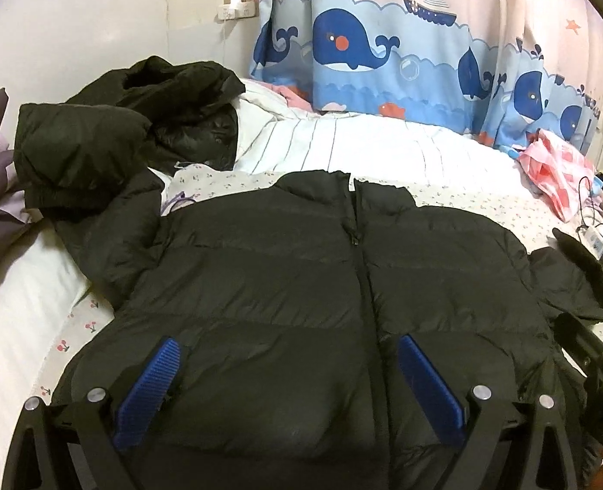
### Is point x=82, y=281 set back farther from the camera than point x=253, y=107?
No.

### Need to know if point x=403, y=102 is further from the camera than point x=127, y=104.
Yes.

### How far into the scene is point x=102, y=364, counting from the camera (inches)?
Looks like 5.7 inches.

